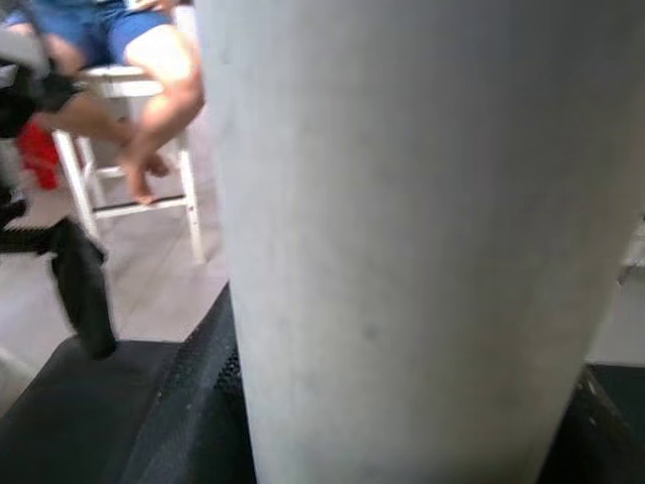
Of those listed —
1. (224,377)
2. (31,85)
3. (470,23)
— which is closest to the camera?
(470,23)

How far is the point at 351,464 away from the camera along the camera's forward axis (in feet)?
0.191

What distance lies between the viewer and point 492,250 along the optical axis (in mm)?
44

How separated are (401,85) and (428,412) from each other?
41 millimetres

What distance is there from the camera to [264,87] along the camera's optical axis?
4.3 cm

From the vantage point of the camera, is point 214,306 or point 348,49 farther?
point 214,306

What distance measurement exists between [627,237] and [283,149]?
0.041 meters

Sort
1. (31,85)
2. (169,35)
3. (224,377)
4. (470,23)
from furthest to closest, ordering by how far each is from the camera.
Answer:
1. (169,35)
2. (31,85)
3. (224,377)
4. (470,23)

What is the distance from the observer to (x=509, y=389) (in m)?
0.054

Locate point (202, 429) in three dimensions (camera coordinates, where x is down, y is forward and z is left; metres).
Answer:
(0.026, 0.056, 0.017)

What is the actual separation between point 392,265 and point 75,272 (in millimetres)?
195

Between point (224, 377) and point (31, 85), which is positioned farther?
point (31, 85)

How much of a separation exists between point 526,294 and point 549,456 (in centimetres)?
3.5

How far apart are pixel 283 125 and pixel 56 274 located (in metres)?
0.199

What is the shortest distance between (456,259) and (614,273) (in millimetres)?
22

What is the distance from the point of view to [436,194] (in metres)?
0.042

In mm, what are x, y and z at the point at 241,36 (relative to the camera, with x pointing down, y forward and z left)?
(-21, 43, 9)

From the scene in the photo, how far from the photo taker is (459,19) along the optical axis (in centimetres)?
3.6

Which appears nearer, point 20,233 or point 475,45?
point 475,45

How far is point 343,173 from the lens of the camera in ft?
0.142

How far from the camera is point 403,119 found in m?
0.040

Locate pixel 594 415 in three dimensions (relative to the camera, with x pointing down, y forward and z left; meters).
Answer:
(0.027, 0.062, -0.041)

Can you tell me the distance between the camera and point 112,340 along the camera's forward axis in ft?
0.610
